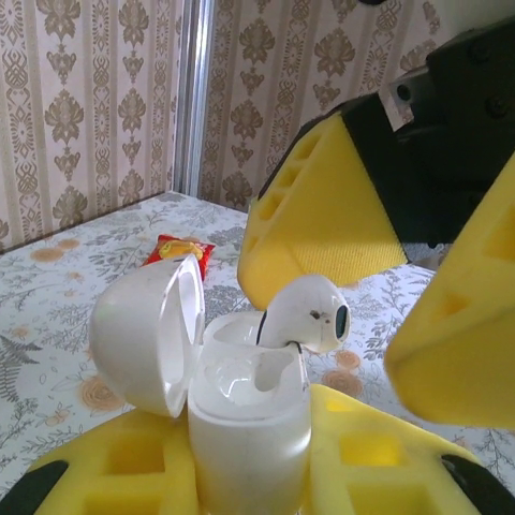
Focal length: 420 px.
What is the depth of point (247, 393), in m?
0.068
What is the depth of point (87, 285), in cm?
50.0
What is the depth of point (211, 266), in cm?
58.7
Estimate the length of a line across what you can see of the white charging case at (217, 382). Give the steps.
Actual size ≈ 4.6 cm
Opposite edges: (129, 272), (302, 488)
Size in the image = √((302 − 129)² + (488 − 272)²) = 277 px
